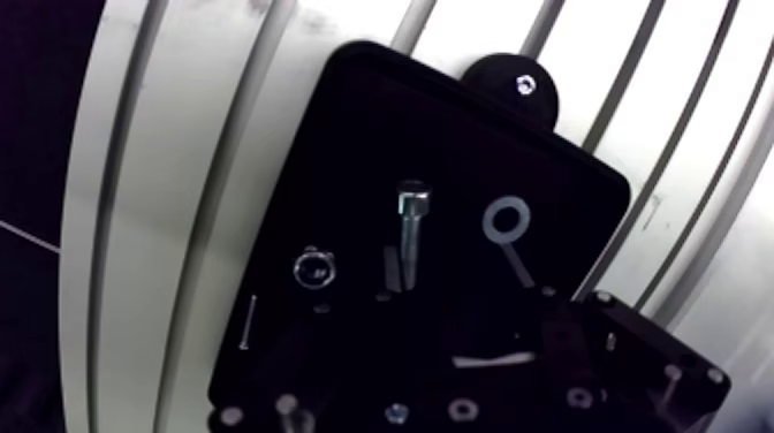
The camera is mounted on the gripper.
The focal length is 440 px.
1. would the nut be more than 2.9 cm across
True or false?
False
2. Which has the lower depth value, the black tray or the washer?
The black tray
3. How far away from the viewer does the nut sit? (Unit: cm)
19.0 cm
